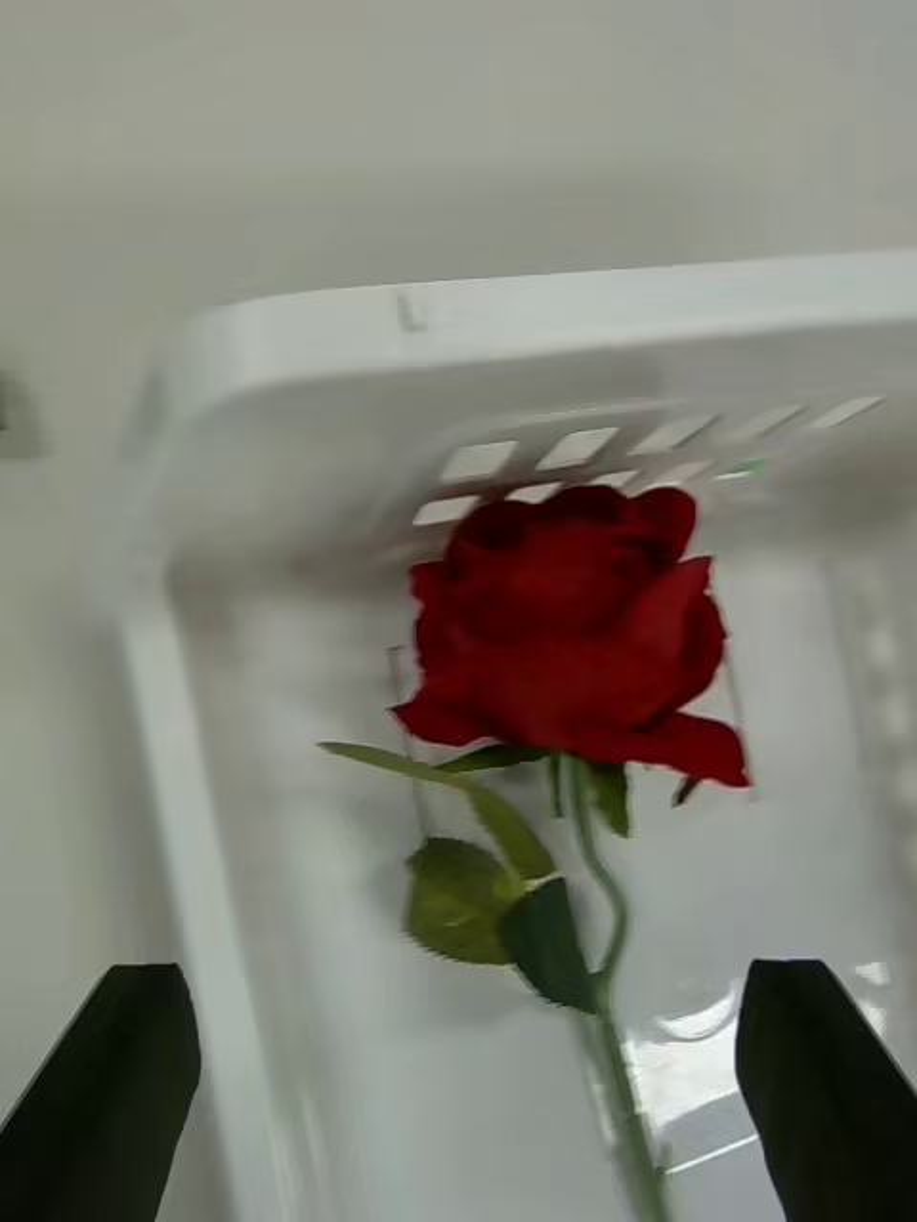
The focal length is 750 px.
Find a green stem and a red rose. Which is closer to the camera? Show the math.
Green stem: pixel (644, 1180), depth ≈ 23.3 cm
Red rose: pixel (600, 625), depth ≈ 17.6 cm
Depths: 17.6 < 23.3
Closer: red rose
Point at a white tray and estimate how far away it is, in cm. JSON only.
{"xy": [335, 1012], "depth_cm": 21.7}
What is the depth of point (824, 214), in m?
0.27
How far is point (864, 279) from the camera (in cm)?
14.9
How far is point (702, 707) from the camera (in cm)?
24.8
